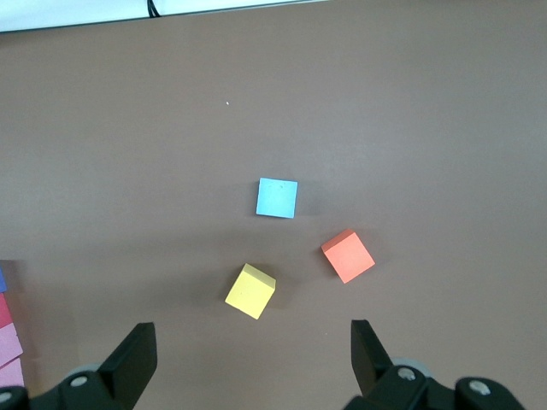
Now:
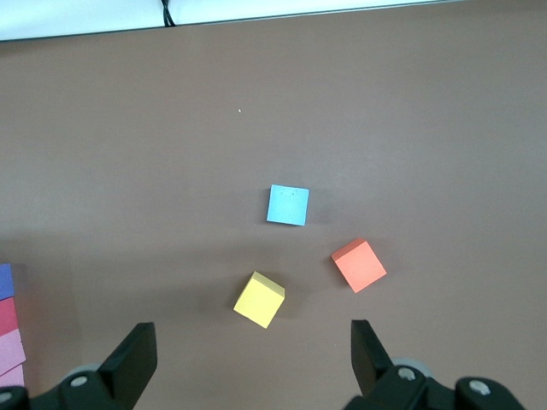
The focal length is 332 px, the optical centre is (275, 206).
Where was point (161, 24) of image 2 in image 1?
[146, 15]
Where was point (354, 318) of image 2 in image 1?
[344, 307]
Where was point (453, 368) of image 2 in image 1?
[440, 354]
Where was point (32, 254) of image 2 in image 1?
[24, 250]
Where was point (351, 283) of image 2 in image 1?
[340, 273]
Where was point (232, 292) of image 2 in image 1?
[223, 285]
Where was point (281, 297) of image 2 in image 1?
[272, 289]
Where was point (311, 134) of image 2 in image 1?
[300, 126]
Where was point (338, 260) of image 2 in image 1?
[327, 252]
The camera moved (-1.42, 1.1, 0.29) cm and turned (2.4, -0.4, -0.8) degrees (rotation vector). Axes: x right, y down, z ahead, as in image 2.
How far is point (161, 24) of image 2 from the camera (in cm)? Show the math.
Match in image 1: (146, 15)
Lens distortion: small
Without the rotation = (146, 15) rotated by (-2.4, 0.4, 0.8) degrees = (154, 32)
Shift in y = 32 - 24 = 8 px, too small to triangulate
Depth ≈ 59.6 cm
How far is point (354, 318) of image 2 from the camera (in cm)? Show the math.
Match in image 1: (344, 307)
Lens distortion: small
Without the rotation = (344, 307) rotated by (-2.4, 0.4, 0.8) degrees = (346, 324)
Shift in x = 346 - 354 = -8 px, too small to triangulate
Depth ≈ 58.9 cm
